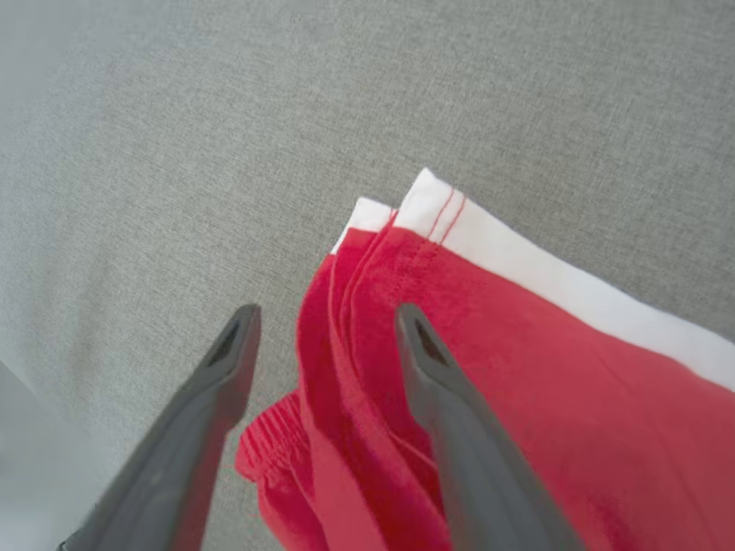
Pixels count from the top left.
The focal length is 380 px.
Input: Which is closest to the camera between the surface at (177, 275) and the surface at (8, 327)?
Output: The surface at (177, 275)
Input: what's the real distance the surface at (14, 330) to the surface at (705, 94)
Output: 0.416 meters
Input: Where along the depth axis is the surface at (258, 60), counting from the camera?
Output: 0.199 meters
Input: What's the depth of the surface at (376, 128) in this frame?
Output: 0.174 meters
Input: Between the surface at (520, 300) and the surface at (14, 330), how much farther out is the latter?
Output: 0.101 meters
Input: In three-dimensional space, how far apart are the surface at (258, 60) and the surface at (520, 300)?
Output: 0.179 meters
